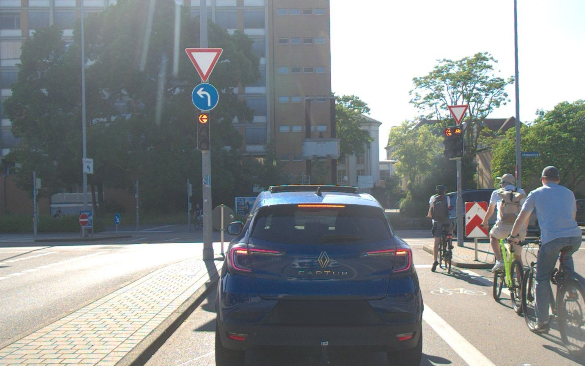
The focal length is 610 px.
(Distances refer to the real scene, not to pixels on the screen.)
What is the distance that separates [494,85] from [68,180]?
44.2m

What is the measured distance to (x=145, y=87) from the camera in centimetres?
5162

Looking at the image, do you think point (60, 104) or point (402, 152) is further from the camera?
point (402, 152)

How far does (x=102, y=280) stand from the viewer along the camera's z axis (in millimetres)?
11617

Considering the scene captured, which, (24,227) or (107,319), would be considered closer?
(107,319)

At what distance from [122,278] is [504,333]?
24.4ft

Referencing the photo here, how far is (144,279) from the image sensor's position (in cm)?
1059

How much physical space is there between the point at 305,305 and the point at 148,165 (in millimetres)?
47222

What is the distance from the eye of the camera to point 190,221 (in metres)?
43.5

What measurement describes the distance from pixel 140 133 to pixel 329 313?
49.2 metres

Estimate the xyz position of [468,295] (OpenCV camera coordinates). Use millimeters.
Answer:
(2727, 1668, 9367)

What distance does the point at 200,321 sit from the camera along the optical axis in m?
7.50

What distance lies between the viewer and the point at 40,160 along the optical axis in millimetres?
47214

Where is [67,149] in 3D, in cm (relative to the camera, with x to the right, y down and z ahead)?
(-1899, -265, 5257)

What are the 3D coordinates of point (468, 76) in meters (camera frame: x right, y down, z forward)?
(18.68, -10.81, 64.44)

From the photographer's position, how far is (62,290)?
34.2 feet

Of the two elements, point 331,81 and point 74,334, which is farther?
point 331,81

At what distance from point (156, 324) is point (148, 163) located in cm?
4495

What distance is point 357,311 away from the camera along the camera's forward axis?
4.78 metres

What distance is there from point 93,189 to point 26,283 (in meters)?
47.2

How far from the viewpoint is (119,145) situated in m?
49.3

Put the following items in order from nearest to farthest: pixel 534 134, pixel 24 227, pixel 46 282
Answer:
1. pixel 46 282
2. pixel 534 134
3. pixel 24 227

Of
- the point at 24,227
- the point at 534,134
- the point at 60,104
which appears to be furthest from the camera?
the point at 60,104
